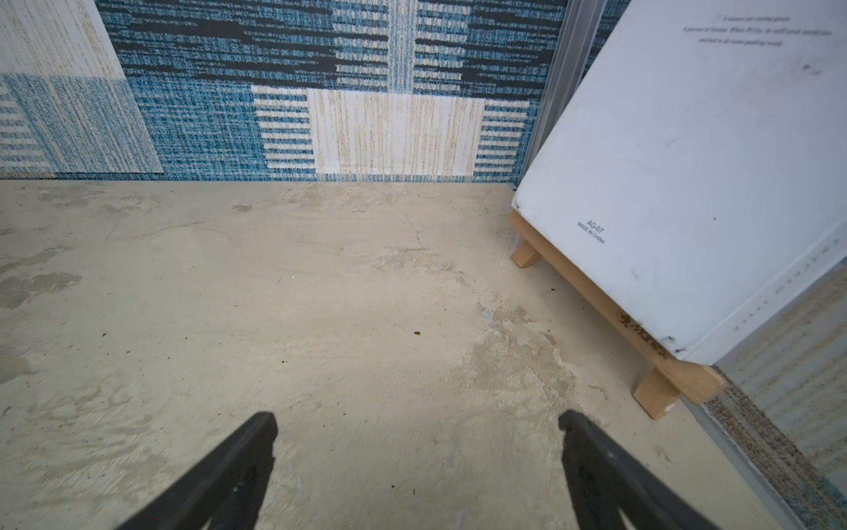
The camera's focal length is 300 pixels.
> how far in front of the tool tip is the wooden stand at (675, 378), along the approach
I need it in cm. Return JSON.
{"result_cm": 7.3}
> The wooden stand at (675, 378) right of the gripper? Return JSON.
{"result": true}
